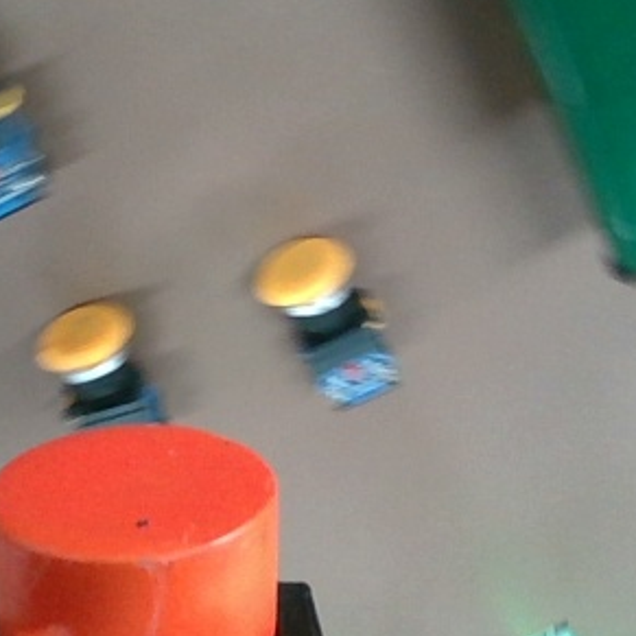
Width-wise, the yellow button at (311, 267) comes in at 4.3 cm.
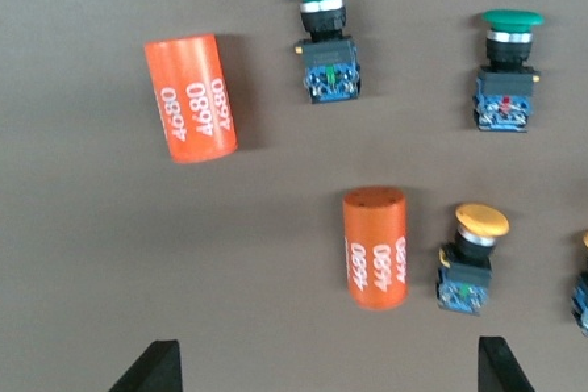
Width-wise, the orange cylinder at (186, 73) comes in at 4.6 cm.
